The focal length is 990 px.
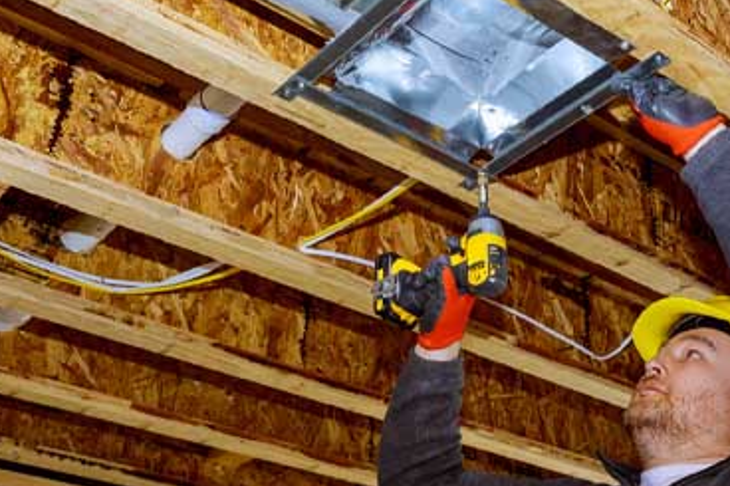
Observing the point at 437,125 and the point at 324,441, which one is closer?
the point at 437,125

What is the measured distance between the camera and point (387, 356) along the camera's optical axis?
2.75 metres

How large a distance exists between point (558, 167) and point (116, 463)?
199 centimetres

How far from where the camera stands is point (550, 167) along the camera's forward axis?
2.03m

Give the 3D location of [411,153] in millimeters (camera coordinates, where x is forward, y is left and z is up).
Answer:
(1820, -86, 165)

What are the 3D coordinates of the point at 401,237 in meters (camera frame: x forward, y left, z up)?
(2.34, -0.09, 0.01)

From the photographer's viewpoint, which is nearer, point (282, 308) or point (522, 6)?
point (522, 6)

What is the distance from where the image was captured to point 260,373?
252 centimetres

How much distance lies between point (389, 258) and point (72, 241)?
3.01ft

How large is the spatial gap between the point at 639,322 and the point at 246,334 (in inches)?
41.6

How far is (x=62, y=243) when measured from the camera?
2314mm

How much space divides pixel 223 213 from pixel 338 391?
762 mm

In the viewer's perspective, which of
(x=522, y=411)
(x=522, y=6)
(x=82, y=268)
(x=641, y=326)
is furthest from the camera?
(x=522, y=411)

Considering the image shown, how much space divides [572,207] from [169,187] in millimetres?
812

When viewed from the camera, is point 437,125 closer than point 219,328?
Yes

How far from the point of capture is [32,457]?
325cm

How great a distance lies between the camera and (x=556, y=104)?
1.65m

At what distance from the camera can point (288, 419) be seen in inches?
125

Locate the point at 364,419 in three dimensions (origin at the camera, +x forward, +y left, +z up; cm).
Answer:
(333, 0, -59)

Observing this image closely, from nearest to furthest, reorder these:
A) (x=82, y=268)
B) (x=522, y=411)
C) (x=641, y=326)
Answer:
1. (x=641, y=326)
2. (x=82, y=268)
3. (x=522, y=411)

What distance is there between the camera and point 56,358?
2728 millimetres

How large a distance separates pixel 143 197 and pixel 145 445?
175 centimetres

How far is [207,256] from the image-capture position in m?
2.30
